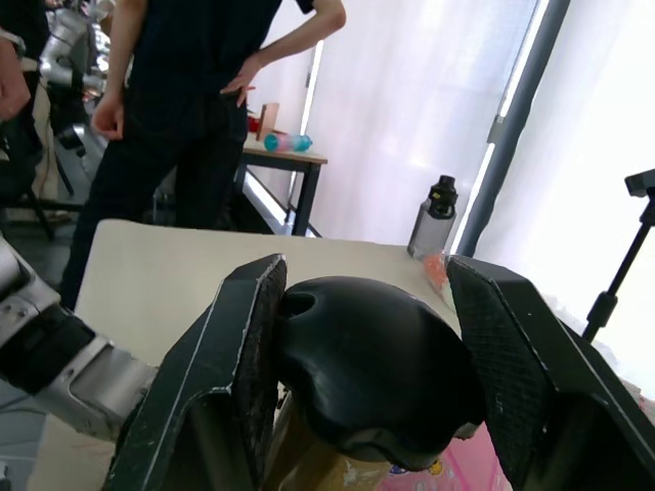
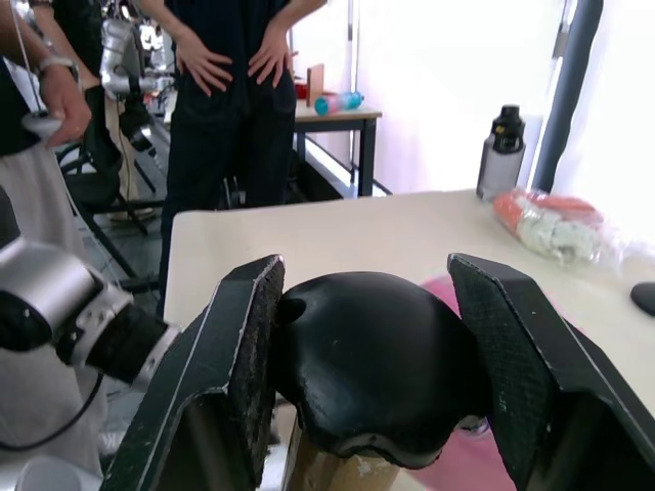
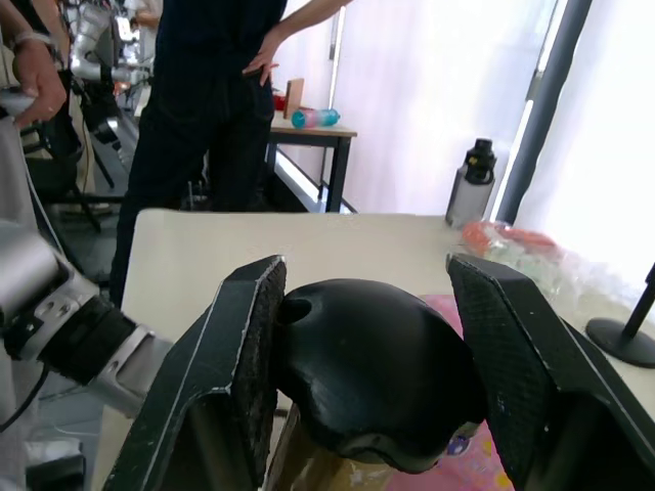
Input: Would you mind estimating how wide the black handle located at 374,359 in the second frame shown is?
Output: approx. 4.1cm
